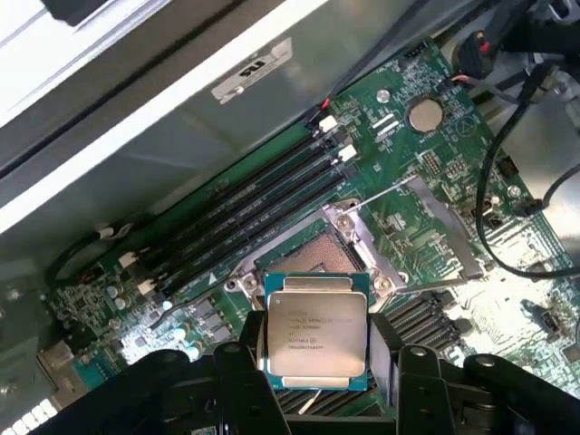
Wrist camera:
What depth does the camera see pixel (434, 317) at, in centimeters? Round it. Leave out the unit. 23
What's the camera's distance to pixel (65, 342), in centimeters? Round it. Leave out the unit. 23
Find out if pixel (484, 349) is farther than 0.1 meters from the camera Yes
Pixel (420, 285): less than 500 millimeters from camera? Yes
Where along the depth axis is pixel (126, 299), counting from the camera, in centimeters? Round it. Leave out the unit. 24
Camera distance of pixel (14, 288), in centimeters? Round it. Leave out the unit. 18
